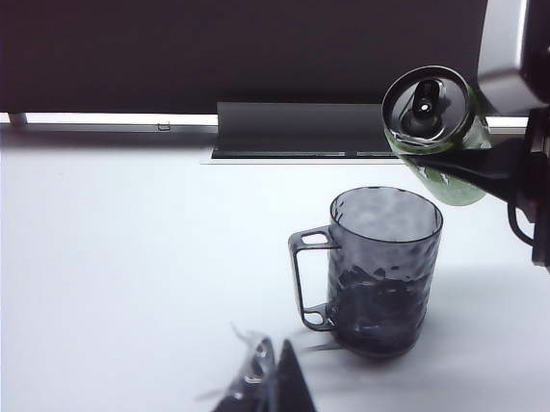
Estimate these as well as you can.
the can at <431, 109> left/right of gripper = Right
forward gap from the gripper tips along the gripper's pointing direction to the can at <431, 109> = 19 centimetres
